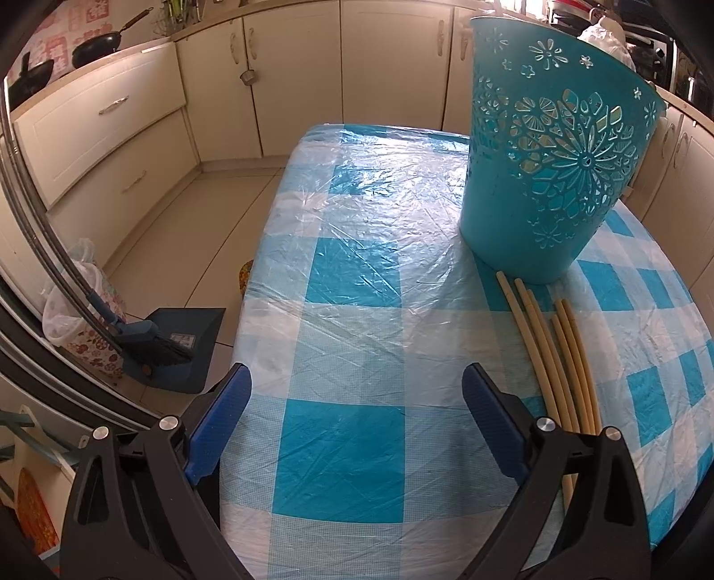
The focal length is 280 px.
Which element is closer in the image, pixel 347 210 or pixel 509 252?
pixel 509 252

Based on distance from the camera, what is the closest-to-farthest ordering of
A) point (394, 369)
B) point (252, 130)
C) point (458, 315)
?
point (394, 369)
point (458, 315)
point (252, 130)

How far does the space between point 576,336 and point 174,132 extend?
1.386 metres

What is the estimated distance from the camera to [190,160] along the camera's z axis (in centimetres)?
104.1

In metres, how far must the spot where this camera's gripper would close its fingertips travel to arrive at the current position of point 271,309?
0.057

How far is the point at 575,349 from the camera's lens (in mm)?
128

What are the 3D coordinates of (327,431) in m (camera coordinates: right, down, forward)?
(-0.012, 0.063, 0.111)

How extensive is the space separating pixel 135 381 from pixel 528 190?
82.0 centimetres

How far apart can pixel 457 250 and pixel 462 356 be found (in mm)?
82

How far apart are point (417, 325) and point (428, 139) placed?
0.896ft

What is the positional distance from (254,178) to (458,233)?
112.3 centimetres

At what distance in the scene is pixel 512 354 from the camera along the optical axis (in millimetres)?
134

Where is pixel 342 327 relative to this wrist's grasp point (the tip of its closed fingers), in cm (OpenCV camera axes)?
(-0.6, -1.5, 1.6)

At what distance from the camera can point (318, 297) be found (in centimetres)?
15.8

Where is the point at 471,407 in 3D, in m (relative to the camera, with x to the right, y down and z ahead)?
(0.049, 0.049, 0.101)

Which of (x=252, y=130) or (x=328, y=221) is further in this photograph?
(x=252, y=130)

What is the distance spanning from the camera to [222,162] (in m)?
1.110

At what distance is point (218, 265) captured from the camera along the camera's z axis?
2.530ft

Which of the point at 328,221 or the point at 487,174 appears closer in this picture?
the point at 487,174

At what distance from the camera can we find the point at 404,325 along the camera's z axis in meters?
0.147

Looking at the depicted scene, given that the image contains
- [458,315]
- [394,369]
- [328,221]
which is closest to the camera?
[394,369]

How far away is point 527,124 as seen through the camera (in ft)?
0.317

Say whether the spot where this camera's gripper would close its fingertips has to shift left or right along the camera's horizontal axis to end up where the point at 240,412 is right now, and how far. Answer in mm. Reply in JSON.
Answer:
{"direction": "left", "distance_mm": 47}

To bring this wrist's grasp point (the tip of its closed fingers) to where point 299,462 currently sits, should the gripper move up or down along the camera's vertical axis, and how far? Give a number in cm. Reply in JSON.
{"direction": "down", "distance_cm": 4.0}

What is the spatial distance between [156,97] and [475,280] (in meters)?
1.248

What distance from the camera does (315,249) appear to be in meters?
0.183

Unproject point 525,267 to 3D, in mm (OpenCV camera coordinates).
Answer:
(113, -15, 157)
